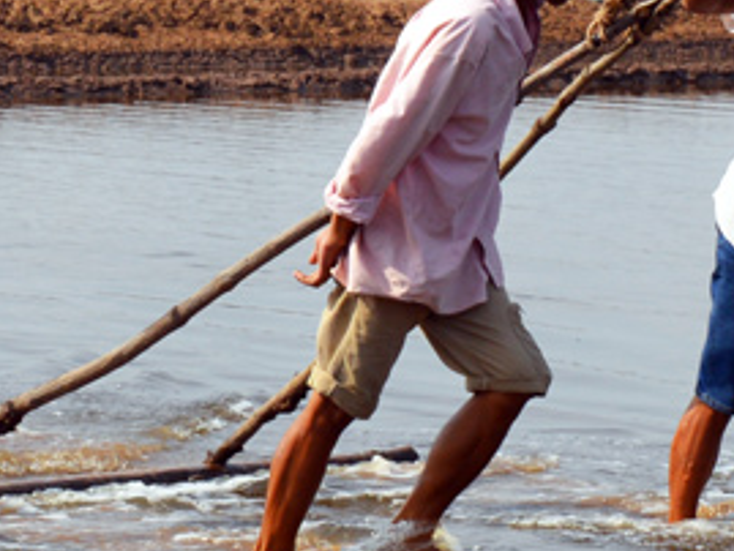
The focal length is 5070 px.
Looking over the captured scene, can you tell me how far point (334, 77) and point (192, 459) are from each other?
15.2m

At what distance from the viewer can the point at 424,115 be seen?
9265mm

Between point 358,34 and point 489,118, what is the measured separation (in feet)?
71.4

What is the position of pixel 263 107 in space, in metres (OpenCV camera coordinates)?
(-0.54, -0.87, 26.37)

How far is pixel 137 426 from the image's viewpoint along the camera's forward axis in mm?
13805

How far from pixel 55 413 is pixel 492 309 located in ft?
13.9

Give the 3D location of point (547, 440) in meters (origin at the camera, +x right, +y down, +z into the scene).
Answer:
(0.49, 0.45, 13.67)

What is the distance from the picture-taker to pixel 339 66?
29433mm

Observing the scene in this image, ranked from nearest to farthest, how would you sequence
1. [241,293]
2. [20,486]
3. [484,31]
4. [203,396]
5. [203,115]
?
[484,31] < [20,486] < [203,396] < [241,293] < [203,115]

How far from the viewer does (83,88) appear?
88.0 ft

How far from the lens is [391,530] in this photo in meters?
10.9

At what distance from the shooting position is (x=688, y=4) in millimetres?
10289

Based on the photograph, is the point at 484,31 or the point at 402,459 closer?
the point at 484,31

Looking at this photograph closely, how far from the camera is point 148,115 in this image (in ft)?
83.1

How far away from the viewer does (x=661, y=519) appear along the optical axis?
39.2 ft

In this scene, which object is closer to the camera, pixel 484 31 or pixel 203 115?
pixel 484 31

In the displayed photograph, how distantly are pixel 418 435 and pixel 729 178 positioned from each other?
3119 millimetres

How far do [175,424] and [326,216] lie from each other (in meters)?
3.62

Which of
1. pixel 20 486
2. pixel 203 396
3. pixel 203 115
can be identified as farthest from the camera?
pixel 203 115

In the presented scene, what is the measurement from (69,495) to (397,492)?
845 millimetres

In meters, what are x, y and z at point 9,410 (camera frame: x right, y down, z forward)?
(-0.78, 0.29, 11.07)

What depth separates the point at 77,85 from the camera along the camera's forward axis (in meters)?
26.9

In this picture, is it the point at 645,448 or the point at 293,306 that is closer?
the point at 645,448
